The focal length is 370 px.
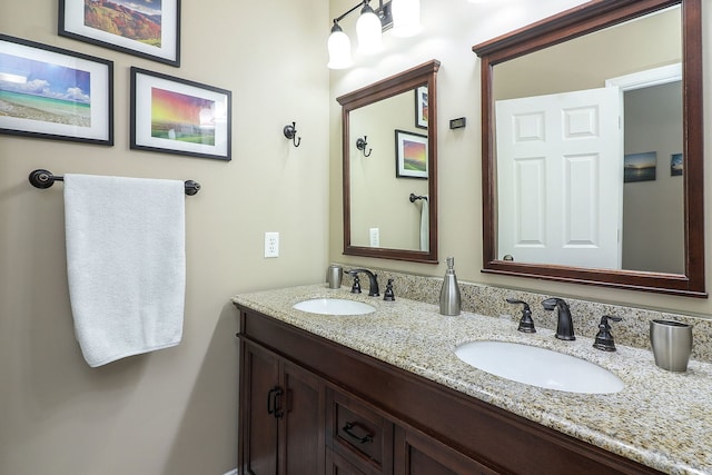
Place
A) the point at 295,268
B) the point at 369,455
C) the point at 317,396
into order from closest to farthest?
the point at 369,455
the point at 317,396
the point at 295,268

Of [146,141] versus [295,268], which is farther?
[295,268]

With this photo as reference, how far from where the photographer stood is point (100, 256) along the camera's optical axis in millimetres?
1253

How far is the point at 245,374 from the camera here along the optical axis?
5.36ft

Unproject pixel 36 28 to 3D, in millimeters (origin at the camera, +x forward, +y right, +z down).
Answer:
(1223, -1063, -695)

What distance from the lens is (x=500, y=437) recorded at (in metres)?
0.72

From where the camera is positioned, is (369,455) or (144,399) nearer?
(369,455)

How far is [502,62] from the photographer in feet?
4.28

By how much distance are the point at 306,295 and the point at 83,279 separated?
83cm

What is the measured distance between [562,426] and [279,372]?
3.35 ft

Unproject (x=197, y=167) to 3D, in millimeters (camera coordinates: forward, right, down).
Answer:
(1570, -676, -299)

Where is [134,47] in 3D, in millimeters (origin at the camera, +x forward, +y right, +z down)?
(1403, -846, -725)

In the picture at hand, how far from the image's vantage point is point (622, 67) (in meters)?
1.06

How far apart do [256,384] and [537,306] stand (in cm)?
115

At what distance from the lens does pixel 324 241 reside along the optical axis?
2.05 meters

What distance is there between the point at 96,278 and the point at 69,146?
475mm

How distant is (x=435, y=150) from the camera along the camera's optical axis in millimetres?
1488

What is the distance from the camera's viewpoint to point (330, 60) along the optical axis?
1.77m

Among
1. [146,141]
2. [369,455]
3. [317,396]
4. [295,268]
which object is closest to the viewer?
[369,455]

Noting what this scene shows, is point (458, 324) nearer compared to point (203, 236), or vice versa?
point (458, 324)

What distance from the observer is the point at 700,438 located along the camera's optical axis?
1.84 ft

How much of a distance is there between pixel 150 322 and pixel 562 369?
4.42 ft

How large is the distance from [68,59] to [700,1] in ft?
6.20
